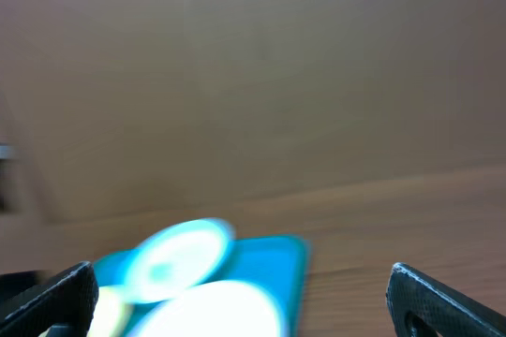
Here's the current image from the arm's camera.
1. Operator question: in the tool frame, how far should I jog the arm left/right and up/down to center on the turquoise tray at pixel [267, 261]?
right 3.8 centimetres, down 24.7 centimetres
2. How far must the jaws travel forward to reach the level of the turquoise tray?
28.5 centimetres
